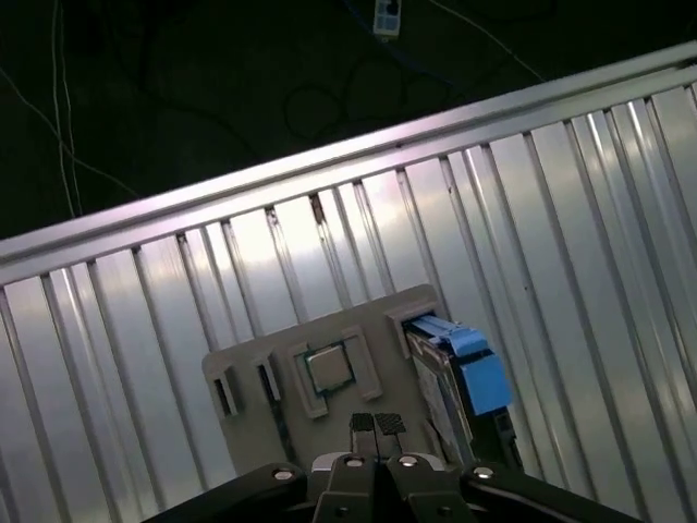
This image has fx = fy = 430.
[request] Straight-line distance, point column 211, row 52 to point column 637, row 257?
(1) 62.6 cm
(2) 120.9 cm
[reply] (2) 120.9 cm
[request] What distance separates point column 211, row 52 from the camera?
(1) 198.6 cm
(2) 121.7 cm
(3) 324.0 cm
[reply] (2) 121.7 cm
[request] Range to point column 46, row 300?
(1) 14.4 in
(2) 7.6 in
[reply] (1) 14.4 in
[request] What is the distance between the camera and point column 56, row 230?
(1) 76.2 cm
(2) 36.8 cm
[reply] (2) 36.8 cm
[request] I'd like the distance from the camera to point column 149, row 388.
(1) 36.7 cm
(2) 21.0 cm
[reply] (1) 36.7 cm
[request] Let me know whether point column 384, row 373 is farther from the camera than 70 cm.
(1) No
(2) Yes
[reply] (1) No
